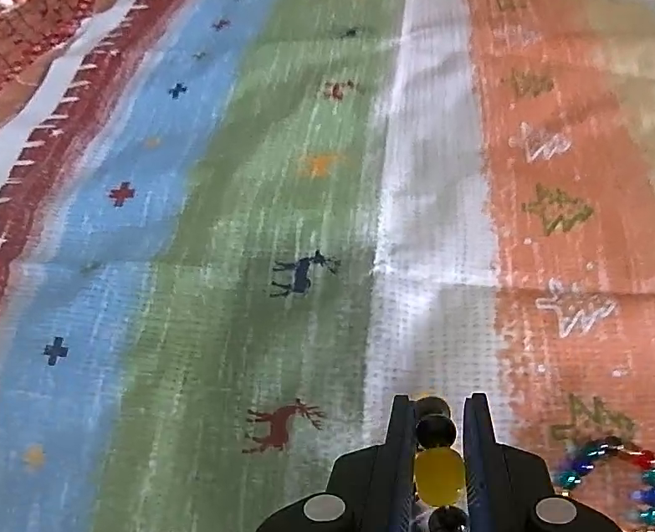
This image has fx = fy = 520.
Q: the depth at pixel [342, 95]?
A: 35.6 centimeters.
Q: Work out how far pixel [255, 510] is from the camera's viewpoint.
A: 19.4 centimeters.
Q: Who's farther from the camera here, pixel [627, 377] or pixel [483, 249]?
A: Pixel [483, 249].
